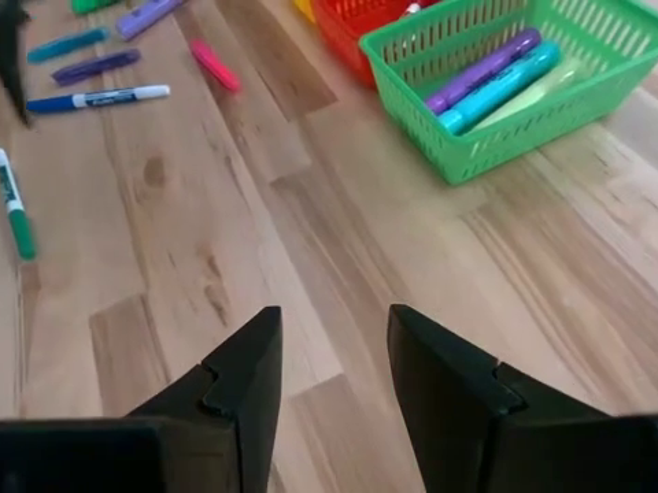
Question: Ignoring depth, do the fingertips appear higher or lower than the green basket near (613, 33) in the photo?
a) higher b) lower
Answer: b) lower

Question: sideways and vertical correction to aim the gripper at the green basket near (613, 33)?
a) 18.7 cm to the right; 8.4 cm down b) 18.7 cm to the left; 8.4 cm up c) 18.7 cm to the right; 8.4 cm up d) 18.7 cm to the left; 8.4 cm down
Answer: c) 18.7 cm to the right; 8.4 cm up

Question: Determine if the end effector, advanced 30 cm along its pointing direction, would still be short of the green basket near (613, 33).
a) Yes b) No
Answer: b) No

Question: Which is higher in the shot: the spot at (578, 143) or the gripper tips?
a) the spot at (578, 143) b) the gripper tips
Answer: a) the spot at (578, 143)

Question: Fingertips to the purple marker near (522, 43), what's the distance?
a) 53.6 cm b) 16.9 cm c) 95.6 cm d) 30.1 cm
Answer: d) 30.1 cm

